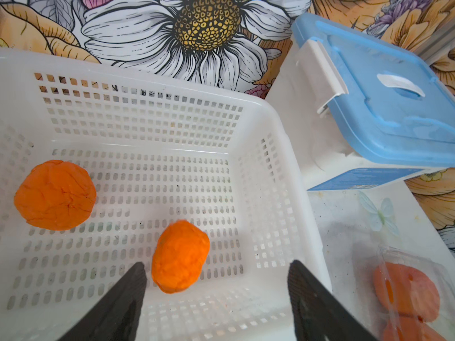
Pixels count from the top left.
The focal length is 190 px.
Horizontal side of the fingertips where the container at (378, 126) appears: right
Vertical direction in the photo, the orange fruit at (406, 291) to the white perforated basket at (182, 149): up.
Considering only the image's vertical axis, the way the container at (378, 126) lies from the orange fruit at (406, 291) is up.
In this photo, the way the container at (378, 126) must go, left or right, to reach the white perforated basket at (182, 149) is left.
